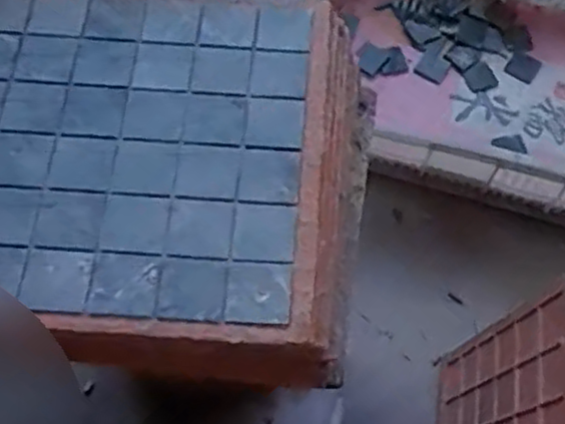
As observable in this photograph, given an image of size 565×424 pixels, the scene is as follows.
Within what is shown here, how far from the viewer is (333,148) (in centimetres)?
64.9

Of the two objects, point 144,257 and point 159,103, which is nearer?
point 144,257

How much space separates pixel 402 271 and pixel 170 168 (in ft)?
1.80

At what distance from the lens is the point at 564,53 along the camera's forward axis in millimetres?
1227

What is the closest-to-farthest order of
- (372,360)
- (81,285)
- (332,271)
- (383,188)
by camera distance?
(81,285)
(332,271)
(372,360)
(383,188)

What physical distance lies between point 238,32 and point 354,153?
16.4cm

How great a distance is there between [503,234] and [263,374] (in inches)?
24.15

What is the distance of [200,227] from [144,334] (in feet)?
0.32

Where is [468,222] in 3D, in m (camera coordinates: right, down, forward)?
(0.291, 0.016, 1.112)

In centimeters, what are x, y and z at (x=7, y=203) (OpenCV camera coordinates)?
(-21.8, -0.6, 58.4)

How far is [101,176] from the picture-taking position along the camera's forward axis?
0.60 meters

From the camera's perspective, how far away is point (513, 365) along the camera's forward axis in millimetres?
777

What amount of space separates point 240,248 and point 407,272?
0.54 metres

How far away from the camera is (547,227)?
1.10 m

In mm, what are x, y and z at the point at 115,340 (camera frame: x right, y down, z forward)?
(-128, 99, 559)

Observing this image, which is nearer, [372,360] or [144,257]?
[144,257]

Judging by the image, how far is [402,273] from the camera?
1065mm

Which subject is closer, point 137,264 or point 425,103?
point 137,264

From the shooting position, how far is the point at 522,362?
754mm

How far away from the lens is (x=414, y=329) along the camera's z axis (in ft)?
3.38

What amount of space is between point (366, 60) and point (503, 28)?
265 mm

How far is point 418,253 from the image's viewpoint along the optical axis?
108.2 cm

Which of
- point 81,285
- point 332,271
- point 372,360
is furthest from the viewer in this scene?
point 372,360
